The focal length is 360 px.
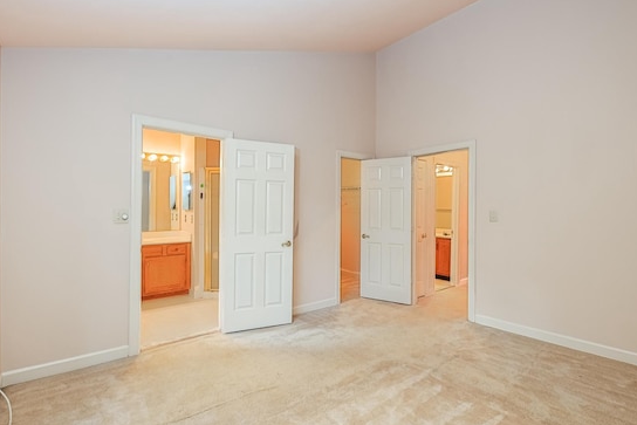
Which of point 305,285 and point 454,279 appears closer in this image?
point 305,285

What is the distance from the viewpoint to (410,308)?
439 cm

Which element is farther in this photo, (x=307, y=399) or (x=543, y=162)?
(x=543, y=162)

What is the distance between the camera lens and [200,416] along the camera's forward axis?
6.90ft

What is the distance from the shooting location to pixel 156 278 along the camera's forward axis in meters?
4.80

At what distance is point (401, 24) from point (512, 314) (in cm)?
331

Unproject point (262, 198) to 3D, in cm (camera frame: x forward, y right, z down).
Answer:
(363, -57, -14)

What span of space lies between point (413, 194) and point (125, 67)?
337 cm

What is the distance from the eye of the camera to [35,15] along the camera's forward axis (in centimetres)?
208

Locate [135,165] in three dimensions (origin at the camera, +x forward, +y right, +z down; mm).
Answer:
(2921, -1507, -385)

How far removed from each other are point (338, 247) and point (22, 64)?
346 centimetres

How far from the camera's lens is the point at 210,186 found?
5016mm

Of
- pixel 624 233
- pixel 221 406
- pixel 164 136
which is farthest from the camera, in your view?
pixel 164 136

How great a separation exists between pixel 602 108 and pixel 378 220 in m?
2.59

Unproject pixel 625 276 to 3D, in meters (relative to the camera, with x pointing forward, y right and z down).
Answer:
(2.94, 2.52, 0.53)

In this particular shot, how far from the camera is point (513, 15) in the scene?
142 inches

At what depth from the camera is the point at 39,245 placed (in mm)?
2562

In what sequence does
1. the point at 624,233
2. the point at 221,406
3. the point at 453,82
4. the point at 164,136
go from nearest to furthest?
the point at 221,406
the point at 624,233
the point at 453,82
the point at 164,136

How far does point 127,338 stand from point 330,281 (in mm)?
2338

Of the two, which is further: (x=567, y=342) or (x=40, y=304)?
(x=567, y=342)

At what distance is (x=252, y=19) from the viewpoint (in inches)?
109

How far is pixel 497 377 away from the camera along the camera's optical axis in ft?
8.57

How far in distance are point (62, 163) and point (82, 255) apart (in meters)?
0.71
